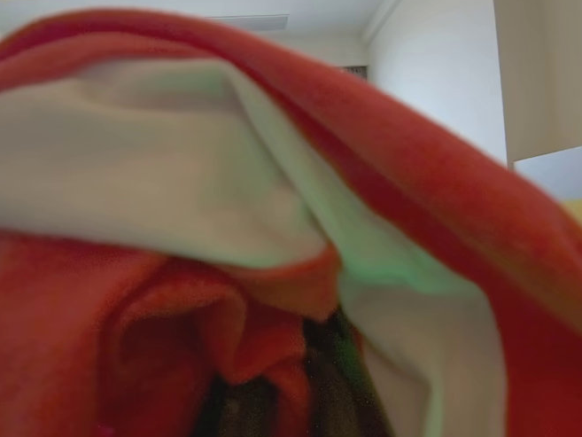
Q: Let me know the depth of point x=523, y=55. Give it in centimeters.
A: The depth of point x=523, y=55 is 195.2cm.
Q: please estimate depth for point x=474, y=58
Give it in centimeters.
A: Point x=474, y=58 lies at roughly 213.8cm from the camera.
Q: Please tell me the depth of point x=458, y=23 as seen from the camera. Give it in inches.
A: From where the picture was taken, point x=458, y=23 is about 88.7in away.
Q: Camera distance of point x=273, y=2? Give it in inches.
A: In camera coordinates, point x=273, y=2 has a depth of 121.5in.
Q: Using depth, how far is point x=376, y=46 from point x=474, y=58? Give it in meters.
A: Between point x=376, y=46 and point x=474, y=58, the distance is 1.424m.
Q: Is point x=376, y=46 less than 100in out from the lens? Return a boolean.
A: False
